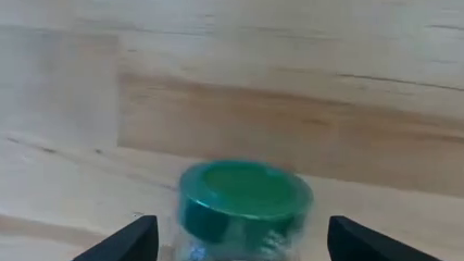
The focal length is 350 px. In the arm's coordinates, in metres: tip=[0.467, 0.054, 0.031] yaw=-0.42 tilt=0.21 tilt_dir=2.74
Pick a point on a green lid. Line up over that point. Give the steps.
Green lid: pixel (245, 195)
Spot straight below the gripper: (246, 229)
Offset right in the image ≈ -0.002 m
Offset up in the image ≈ 0.007 m
Image right, in the arm's axes = (cos(yaw), sin(yaw)) = (cos(-0.42), sin(-0.42)) = (0.913, -0.408)
Image up, in the arm's axes = (-sin(yaw), cos(yaw)) = (0.408, 0.913)
Move = offset right * image right + offset up * image up = -0.002 * (0.913, -0.408) + 0.007 * (0.408, 0.913) = (0.001, 0.007) m
New position = tip + move = (0.467, 0.054) + (0.001, 0.007) = (0.468, 0.061) m
Length of the move = sqrt(0.001^2 + 0.007^2) = 0.007 m
Already lined up (within 0.02 m)? 0.007 < 0.02, so yes
